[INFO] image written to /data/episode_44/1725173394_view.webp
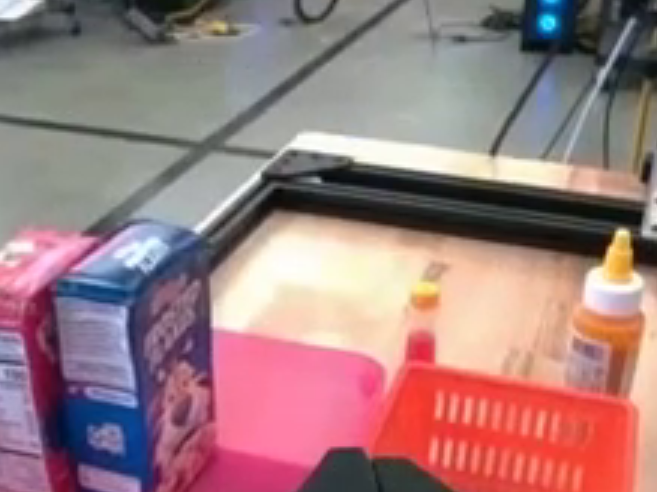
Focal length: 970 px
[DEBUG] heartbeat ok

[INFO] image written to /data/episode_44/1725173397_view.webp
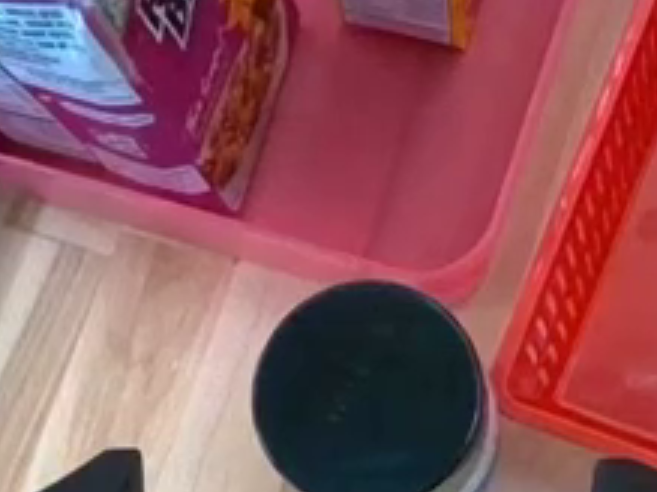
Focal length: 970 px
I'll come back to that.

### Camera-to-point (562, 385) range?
0.282 metres.

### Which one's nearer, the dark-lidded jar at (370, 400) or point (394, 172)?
The dark-lidded jar at (370, 400).

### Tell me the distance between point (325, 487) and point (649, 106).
0.165 metres.

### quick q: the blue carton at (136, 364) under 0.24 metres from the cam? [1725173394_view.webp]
No.

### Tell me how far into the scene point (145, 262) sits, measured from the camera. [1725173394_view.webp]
0.418 metres.

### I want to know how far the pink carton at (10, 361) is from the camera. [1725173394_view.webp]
0.408 metres.

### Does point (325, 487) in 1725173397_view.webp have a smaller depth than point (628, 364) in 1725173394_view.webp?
Yes.

